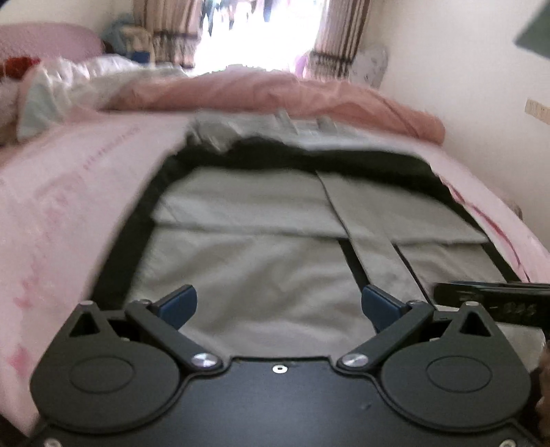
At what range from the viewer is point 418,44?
165.9cm

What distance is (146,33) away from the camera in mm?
1675

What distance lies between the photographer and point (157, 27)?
1673mm

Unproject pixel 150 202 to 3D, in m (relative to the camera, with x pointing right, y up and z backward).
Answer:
(-0.152, 0.028, -0.270)

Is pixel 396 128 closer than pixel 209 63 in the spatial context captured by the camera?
Yes

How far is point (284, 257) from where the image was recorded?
0.774 ft

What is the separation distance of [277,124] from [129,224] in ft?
1.459

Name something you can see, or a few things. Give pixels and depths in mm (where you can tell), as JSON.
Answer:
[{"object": "bright window", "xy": [261, 34]}, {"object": "grey garment", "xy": [248, 268], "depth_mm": 216}, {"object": "pink bed sheet", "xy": [62, 193], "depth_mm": 263}]

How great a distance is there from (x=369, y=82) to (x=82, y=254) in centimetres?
290.6

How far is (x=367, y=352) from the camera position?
0.063 m

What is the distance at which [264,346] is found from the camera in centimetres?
16.1

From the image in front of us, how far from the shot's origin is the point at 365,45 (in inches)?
89.62

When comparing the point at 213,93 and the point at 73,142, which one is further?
the point at 213,93

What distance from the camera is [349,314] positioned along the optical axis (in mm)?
196

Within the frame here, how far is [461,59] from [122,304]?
2261 mm

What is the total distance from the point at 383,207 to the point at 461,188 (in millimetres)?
405

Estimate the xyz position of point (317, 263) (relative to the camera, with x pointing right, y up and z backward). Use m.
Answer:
(0.035, -0.036, -0.242)

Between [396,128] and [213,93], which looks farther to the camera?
[396,128]
